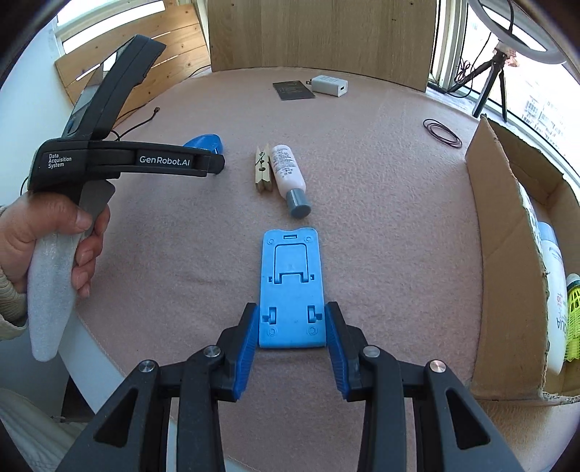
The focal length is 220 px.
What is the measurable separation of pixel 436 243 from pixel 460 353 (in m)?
0.08

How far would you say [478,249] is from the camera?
0.444ft

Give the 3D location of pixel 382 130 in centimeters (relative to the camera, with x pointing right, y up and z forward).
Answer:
(10.7, 14.1, 21.8)

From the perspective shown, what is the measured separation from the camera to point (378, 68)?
12.40 inches

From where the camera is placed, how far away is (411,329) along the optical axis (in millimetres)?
115

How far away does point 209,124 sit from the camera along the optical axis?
256 millimetres

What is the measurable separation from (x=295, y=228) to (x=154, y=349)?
0.13 metres

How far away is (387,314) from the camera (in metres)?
0.12

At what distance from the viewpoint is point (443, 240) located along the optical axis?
0.468 feet

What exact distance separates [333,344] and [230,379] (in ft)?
0.15

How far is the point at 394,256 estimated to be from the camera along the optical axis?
0.14 metres

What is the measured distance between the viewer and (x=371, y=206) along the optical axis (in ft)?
0.53

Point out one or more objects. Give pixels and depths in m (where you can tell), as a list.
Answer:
- cardboard box (507,236)
- yellow shuttlecock (573,312)
- clothespin (262,167): 0.178 m
- white bottle (553,291)
- flat blue phone stand (291,287): 0.127 m

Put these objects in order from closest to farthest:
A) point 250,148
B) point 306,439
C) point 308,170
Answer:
point 306,439, point 308,170, point 250,148

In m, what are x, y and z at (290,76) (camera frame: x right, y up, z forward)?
(-0.001, 0.348, 0.344)

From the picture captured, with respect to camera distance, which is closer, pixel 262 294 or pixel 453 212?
pixel 262 294

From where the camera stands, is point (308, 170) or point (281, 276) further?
point (308, 170)

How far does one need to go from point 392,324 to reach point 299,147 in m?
0.18
